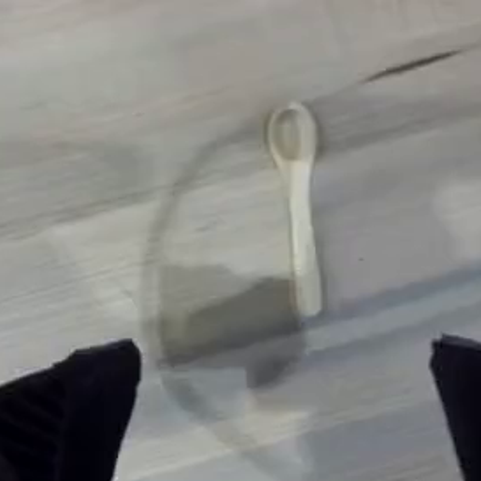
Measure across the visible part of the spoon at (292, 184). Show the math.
Physical span ≈ 10.8 cm
Edge pixels: (291, 103), (296, 310)
Span in the image = sqrt((296 - 291)^2 + (310 - 103)^2) = 207 px
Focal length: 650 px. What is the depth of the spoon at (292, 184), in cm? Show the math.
Distance = focal length * physical span / span in the image = 650 * 10.8 / 207 = 33.9 cm
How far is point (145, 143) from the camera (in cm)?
33.1
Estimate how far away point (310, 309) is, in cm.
34.7
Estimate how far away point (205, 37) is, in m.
0.325
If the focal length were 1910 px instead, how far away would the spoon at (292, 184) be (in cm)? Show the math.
Distance = focal length * physical span / span in the image = 1910 * 10.8 / 207 = 99.7 cm
